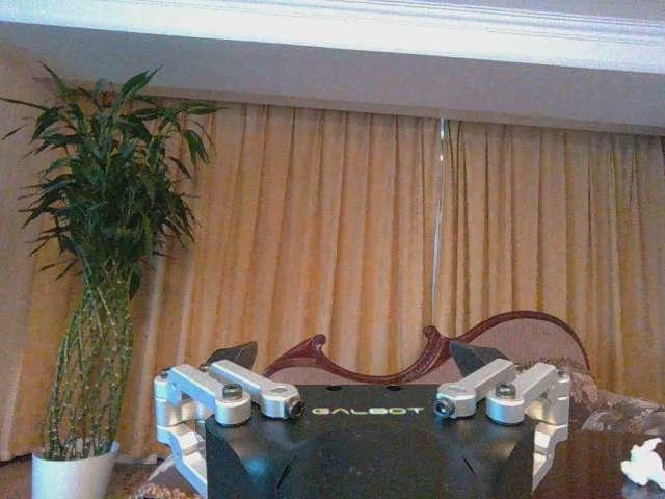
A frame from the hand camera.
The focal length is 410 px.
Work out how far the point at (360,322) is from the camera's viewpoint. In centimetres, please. 255.4 centimetres.
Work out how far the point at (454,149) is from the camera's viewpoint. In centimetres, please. 273.9 centimetres.
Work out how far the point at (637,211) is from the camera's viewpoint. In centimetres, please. 273.3 centimetres.
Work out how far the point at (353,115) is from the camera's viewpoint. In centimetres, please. 272.7 centimetres.
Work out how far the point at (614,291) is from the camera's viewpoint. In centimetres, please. 261.5 centimetres.
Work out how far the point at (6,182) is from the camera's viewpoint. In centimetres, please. 224.4 centimetres.
